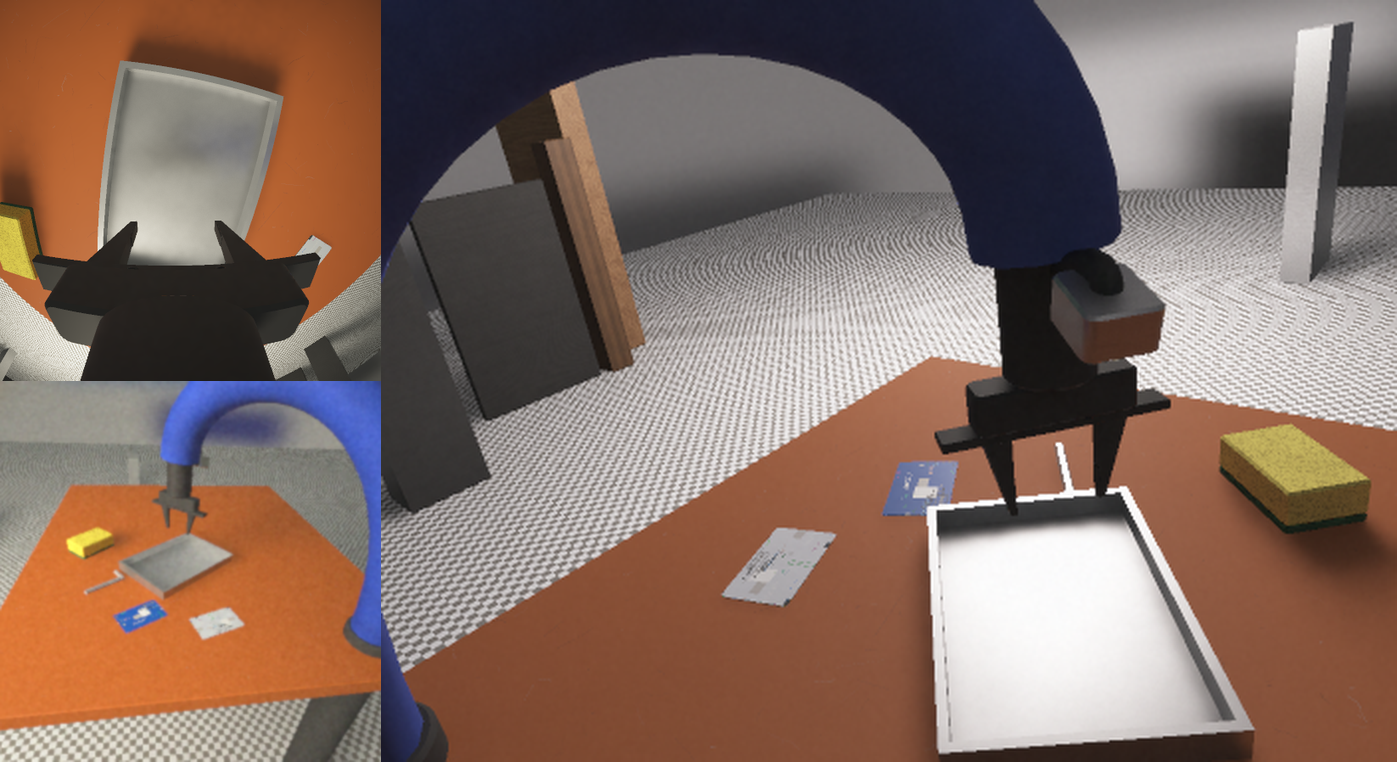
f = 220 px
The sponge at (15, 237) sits 19.3 cm from the camera.
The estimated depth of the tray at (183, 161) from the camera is 20.8 cm.
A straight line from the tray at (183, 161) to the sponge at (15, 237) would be 21.2 cm long.
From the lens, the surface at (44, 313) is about 28.0 cm away.
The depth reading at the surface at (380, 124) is 21.0 cm.
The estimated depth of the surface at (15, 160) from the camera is 19.6 cm.
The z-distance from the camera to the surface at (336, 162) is 22.2 cm.
